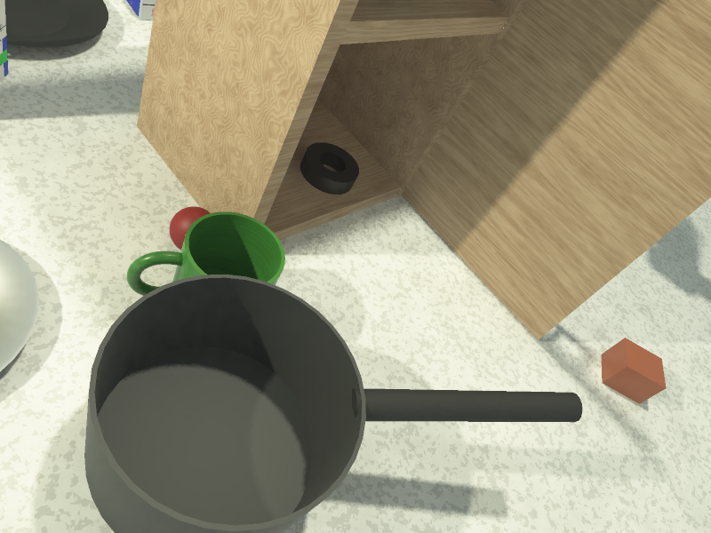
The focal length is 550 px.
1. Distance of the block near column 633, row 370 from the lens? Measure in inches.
About 23.7 inches from the camera.
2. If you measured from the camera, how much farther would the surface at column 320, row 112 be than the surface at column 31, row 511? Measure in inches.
Just about 14.6 inches.
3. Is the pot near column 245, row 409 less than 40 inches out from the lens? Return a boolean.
True
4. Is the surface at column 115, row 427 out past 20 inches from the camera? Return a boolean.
False
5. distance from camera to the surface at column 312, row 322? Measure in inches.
15.9 inches from the camera.
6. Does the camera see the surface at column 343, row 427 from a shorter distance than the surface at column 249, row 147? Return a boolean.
True
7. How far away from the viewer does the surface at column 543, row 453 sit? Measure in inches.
It's 20.8 inches away.
